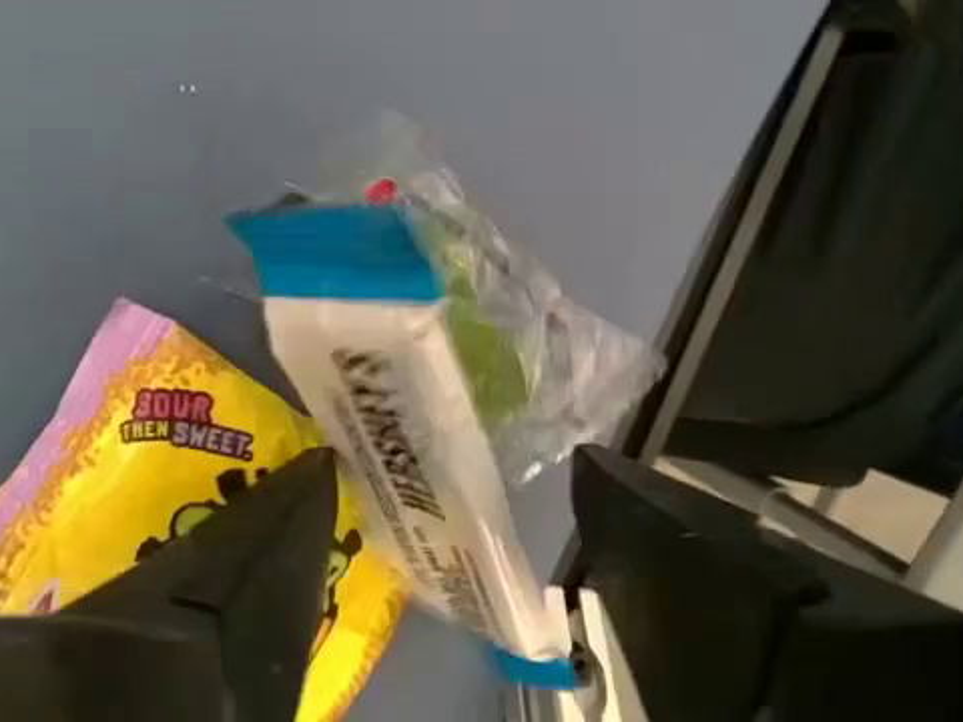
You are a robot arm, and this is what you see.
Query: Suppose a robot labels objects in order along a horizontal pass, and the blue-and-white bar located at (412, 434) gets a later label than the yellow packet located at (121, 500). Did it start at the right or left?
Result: Left
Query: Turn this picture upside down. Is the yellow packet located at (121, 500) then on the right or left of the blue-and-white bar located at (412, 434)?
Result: Right
